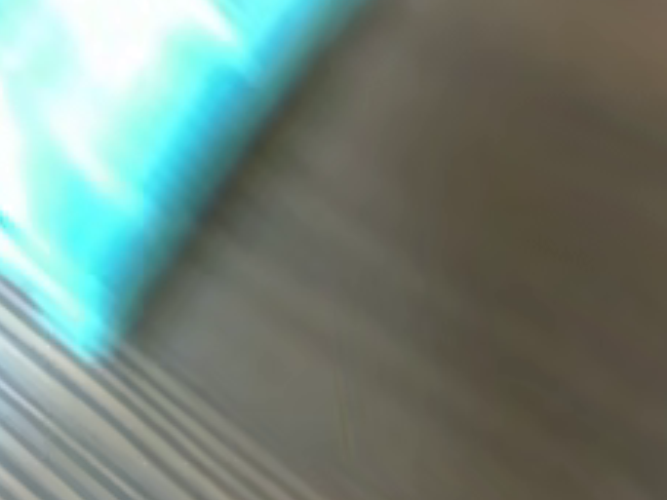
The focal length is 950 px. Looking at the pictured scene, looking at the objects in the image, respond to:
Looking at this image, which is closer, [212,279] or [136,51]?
[136,51]

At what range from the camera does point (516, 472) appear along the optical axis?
24.7 centimetres

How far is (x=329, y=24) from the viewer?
10.30 inches

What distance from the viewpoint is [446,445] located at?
0.25 m

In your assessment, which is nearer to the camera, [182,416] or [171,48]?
[171,48]

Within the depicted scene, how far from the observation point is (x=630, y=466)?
242mm

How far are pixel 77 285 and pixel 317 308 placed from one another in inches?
2.56

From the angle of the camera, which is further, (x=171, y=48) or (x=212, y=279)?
(x=212, y=279)

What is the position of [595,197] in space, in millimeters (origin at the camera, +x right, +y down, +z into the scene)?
(61, -13, 247)

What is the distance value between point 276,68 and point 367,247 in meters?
0.05

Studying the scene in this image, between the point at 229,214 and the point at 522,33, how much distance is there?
8.8 centimetres

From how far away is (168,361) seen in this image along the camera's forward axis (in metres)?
0.27

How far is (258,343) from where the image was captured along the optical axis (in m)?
0.26

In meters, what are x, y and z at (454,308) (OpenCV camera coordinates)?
(0.029, 0.015, 0.252)

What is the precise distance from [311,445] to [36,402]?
0.08 metres

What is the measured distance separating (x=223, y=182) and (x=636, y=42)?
108mm

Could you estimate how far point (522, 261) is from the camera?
0.25 meters

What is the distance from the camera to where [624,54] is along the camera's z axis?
24.8 centimetres

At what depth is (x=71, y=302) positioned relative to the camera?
0.829 ft

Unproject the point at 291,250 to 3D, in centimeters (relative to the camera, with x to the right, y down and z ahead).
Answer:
(-1.2, 0.0, 26.0)

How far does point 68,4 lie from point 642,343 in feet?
0.54
